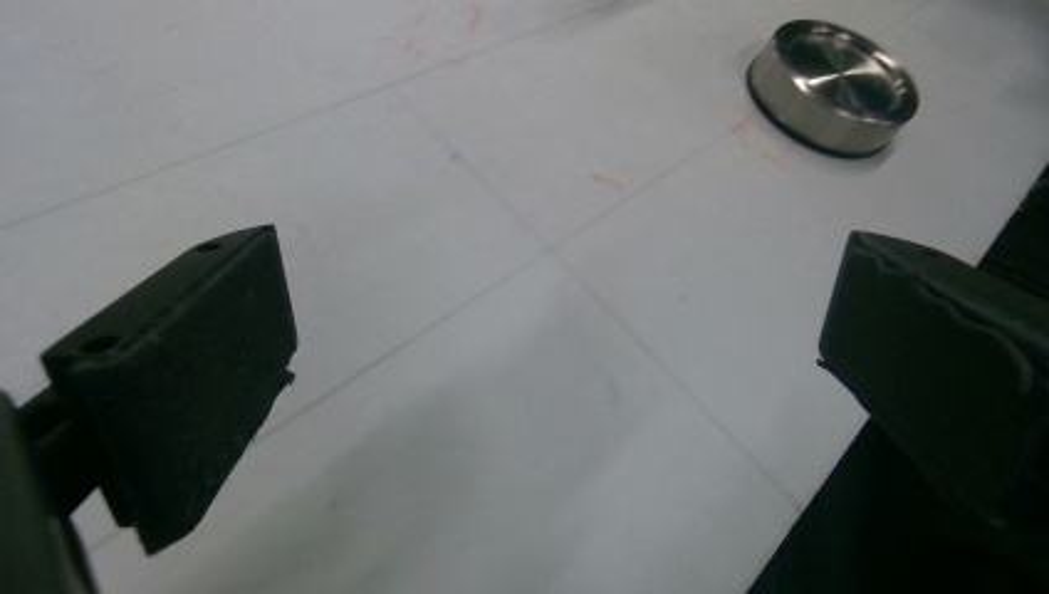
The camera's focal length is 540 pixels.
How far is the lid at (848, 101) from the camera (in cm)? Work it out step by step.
Actual size: about 6.8 cm
Edges: (769, 42), (894, 135)
Size in the image = sqrt((894 - 769)^2 + (135 - 42)^2) = 156 px
Depth = focal length * actual size / size in the image = 540 * 6.8 / 156 = 23.5 cm
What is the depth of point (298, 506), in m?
0.12
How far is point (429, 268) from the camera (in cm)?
16.6
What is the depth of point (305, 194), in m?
0.17
